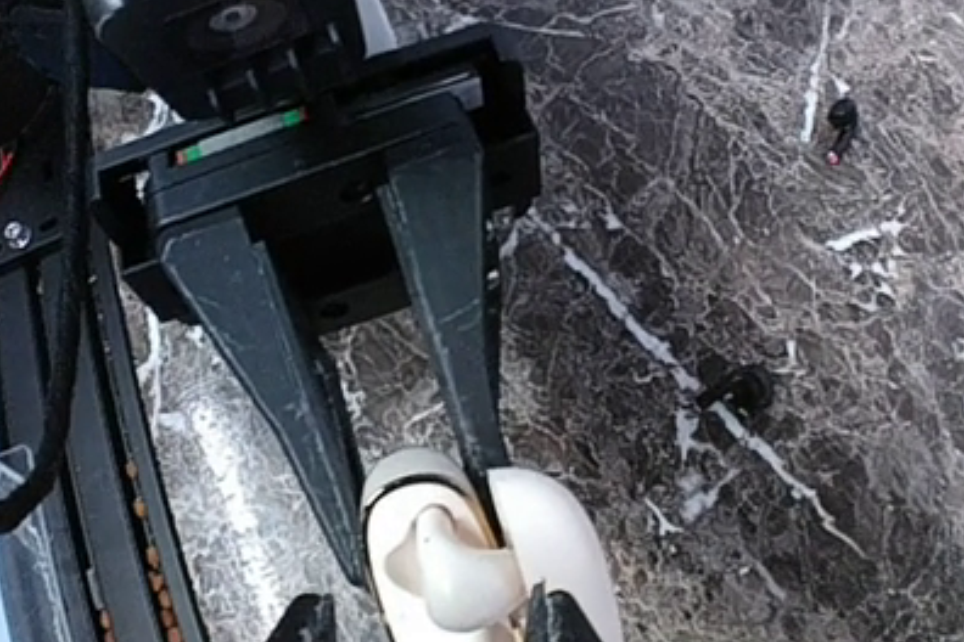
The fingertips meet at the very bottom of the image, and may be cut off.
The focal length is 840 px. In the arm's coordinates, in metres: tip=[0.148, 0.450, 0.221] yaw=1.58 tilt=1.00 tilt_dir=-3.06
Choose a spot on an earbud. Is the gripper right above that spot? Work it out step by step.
Earbud: at (456, 560)
Going straight down, the gripper lands at: (459, 638)
Offset right in the image ≈ 0.000 m
Offset up in the image ≈ 0.013 m
Image right, in the arm's axes = (cos(yaw), sin(yaw)) = (cos(1.58), sin(1.58)) = (-0.009, 1.000)
Image up, in the arm's axes = (-sin(yaw), cos(yaw)) = (-1.000, -0.009)
Move = offset right × image right + offset up × image up = 0.000 × (-0.009, 1.000) + 0.013 × (-1.000, -0.009) = (-0.013, 0.000) m
Goal = tip + move = (0.148, 0.450) + (-0.013, 0.000) = (0.135, 0.450) m
Distance to move = √((-0.013)² + 0.000²) = 0.013 m
Lined up (within 0.02 m)? 0.013 < 0.02, so yes
